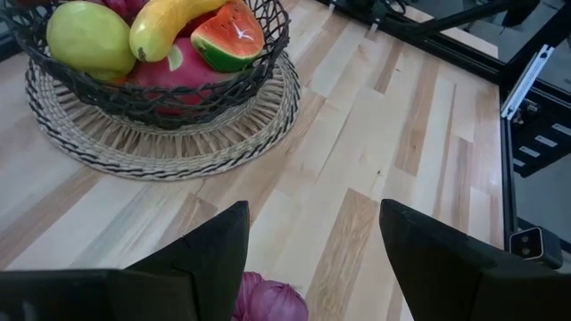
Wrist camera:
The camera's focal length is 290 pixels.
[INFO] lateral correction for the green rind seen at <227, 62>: left
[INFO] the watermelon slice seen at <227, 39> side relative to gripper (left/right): left
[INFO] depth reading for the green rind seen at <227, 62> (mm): 322
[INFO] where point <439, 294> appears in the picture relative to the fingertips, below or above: below
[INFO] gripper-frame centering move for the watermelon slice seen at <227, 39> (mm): left: 79; up: 76
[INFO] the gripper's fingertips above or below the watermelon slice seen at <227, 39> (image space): below
